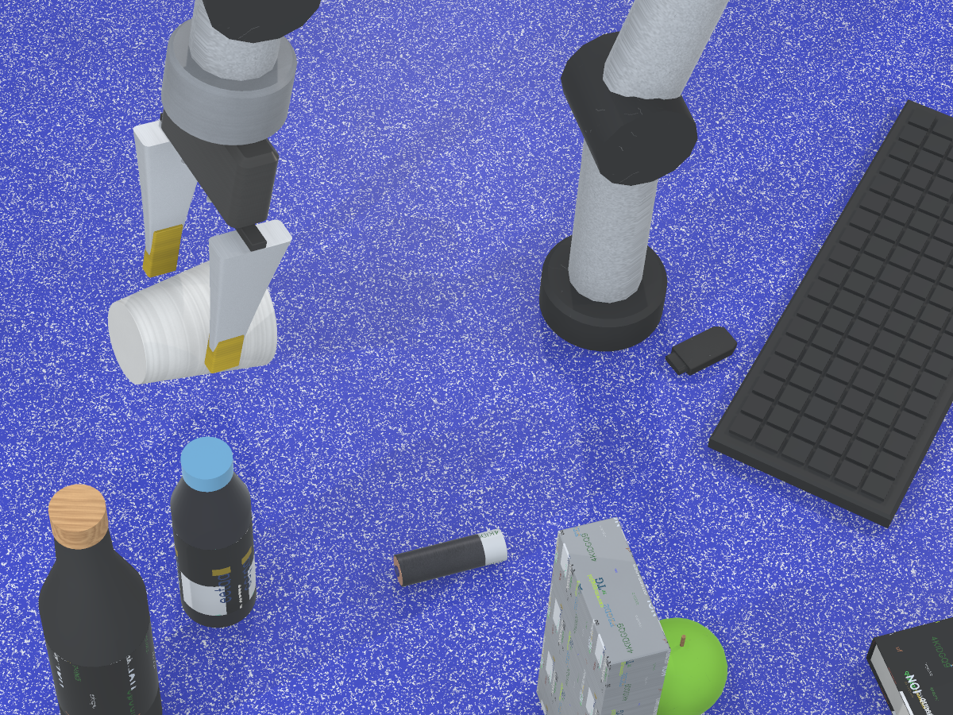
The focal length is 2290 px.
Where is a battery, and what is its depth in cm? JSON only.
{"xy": [450, 557], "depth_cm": 144.4}
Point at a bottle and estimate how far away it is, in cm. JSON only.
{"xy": [95, 615], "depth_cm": 124.9}
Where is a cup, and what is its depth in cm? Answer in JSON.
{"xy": [179, 330], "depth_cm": 143.8}
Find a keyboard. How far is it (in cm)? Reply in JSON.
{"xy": [862, 338], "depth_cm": 156.9}
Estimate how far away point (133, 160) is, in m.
1.66
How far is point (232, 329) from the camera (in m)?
1.41
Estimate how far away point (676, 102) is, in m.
1.41
